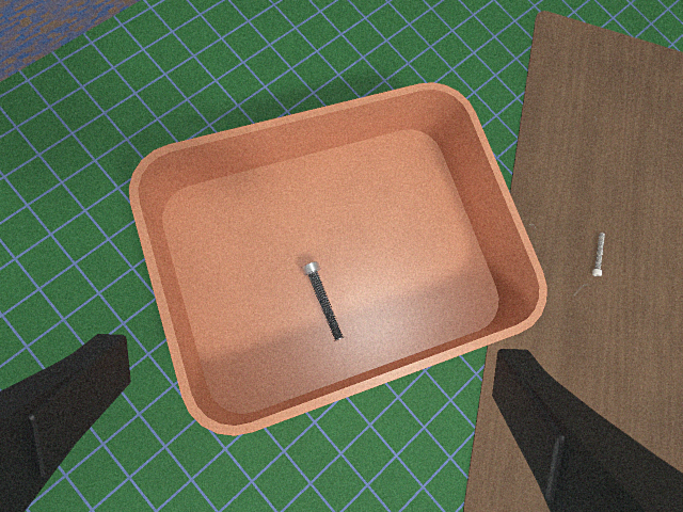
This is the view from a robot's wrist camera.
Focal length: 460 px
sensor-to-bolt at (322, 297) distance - 30 centimetres
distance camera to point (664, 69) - 40 centimetres
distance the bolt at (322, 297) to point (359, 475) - 12 centimetres
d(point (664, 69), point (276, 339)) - 40 centimetres
